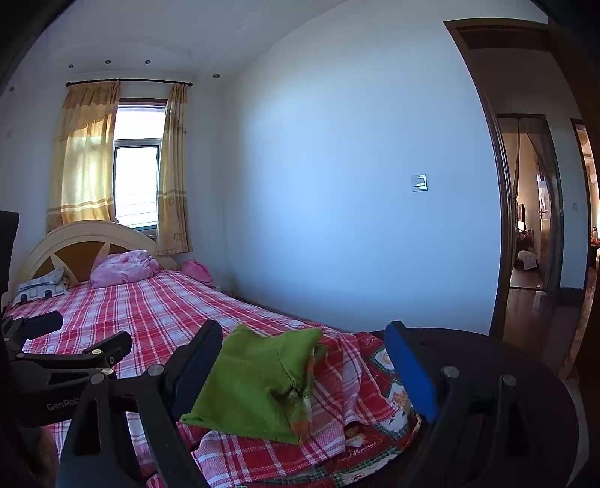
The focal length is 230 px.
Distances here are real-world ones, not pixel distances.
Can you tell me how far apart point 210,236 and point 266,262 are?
2.568ft

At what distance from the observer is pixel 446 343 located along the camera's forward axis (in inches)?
16.85

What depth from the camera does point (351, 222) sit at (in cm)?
139.6

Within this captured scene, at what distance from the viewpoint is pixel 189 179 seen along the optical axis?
212.9 centimetres

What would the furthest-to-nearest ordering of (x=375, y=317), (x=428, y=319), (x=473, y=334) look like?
(x=375, y=317) > (x=428, y=319) > (x=473, y=334)

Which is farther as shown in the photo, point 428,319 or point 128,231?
point 128,231

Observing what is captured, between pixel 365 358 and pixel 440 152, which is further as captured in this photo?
pixel 440 152

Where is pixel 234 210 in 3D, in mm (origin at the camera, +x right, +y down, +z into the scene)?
(-704, -490, 2292)

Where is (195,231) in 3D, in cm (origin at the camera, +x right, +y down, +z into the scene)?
(-112.4, -27.3, 221.3)

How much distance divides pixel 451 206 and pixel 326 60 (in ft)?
4.439

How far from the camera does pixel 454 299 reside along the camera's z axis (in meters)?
1.024

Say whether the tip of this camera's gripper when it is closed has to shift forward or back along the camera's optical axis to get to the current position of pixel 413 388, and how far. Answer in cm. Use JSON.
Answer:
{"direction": "back", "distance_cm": 4.6}

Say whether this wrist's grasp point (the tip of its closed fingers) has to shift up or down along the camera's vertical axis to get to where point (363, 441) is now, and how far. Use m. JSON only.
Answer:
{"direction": "down", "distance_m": 0.215}

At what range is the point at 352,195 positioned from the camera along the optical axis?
1355 millimetres

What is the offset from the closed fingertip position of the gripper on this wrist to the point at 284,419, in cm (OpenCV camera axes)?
(-2.5, 17.4, 11.6)

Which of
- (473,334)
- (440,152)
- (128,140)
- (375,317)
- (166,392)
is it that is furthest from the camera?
(128,140)

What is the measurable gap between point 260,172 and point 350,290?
1270mm

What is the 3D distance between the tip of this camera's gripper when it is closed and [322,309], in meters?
1.606

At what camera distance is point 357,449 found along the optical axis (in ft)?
0.723

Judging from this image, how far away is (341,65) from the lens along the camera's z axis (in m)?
1.164

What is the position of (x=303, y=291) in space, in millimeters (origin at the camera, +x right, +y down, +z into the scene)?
(11, 263, 1791)

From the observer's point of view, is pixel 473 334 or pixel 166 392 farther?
pixel 473 334

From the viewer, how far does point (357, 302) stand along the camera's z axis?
146.8 centimetres

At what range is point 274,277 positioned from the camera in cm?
201.5

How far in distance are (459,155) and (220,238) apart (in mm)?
2335

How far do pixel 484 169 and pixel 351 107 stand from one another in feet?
2.893

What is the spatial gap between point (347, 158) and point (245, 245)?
1352 mm
